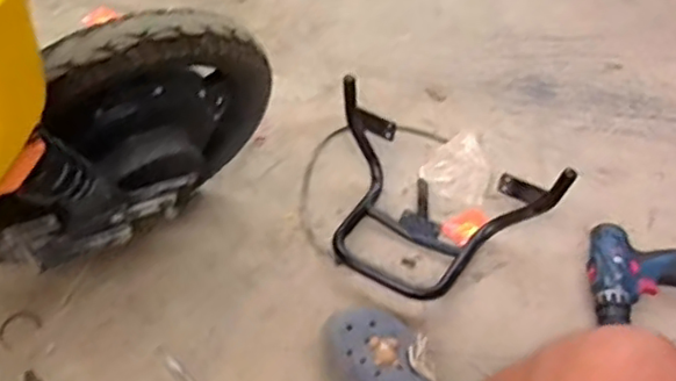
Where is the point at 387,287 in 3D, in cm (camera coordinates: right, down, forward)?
(6.5, 12.8, 92.7)

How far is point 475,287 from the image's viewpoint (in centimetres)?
93.5

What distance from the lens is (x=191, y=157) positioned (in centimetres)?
79.7

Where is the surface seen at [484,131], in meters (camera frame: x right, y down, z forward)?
(0.237, -0.095, 1.137)

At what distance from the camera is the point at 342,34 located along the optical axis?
4.167 feet

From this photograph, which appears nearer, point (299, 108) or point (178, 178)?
point (178, 178)

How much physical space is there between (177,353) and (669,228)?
27.79 inches

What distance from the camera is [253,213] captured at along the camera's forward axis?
1.00 m

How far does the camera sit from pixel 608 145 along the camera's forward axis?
114.4 cm

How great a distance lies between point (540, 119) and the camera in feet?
3.86

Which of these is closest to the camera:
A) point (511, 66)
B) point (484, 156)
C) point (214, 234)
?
point (214, 234)

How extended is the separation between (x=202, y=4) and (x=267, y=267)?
628 mm

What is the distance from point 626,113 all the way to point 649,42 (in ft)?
0.79

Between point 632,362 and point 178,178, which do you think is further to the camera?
point 178,178

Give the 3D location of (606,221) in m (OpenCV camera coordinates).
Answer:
(0.388, 0.044, 1.016)

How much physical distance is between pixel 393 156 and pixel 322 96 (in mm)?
182

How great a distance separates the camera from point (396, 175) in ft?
3.46

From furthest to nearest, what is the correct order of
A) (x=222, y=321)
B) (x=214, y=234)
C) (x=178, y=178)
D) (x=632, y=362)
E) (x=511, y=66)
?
(x=511, y=66)
(x=214, y=234)
(x=222, y=321)
(x=178, y=178)
(x=632, y=362)

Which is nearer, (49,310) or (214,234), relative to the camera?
(49,310)

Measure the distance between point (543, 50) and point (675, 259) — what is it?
0.51 meters

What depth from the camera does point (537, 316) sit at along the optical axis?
92.9cm

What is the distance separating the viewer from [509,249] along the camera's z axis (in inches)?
38.54

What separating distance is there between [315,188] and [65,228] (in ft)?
1.32
